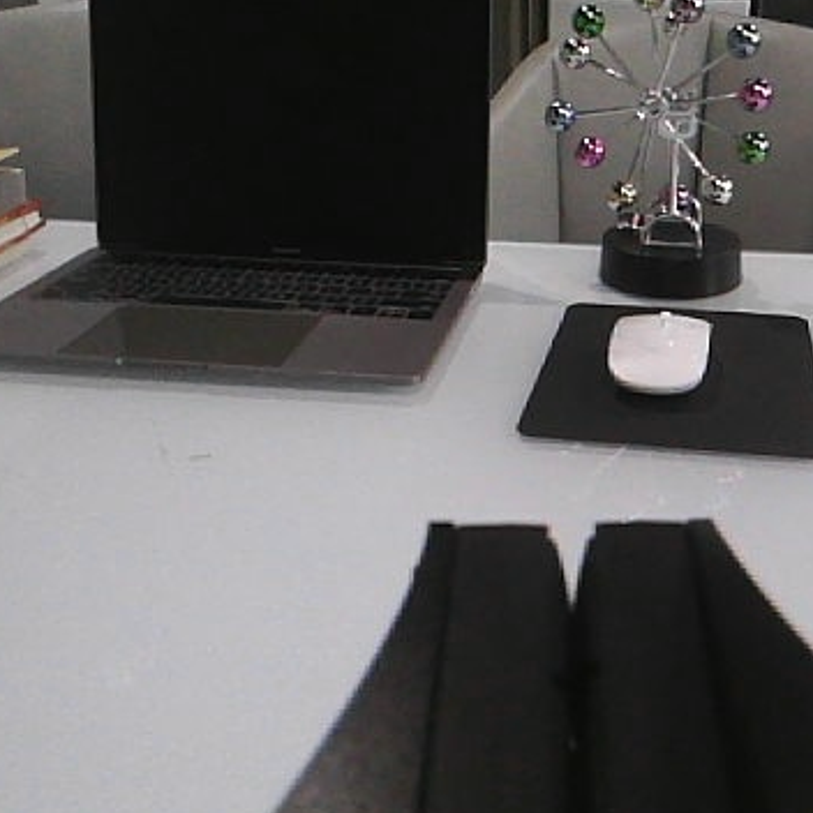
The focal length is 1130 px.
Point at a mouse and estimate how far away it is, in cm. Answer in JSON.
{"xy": [659, 349], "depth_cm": 66.0}
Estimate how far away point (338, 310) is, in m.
0.754
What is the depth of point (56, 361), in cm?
67.5
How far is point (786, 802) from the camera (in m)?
0.073
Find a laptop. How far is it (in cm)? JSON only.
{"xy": [289, 121], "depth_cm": 83.5}
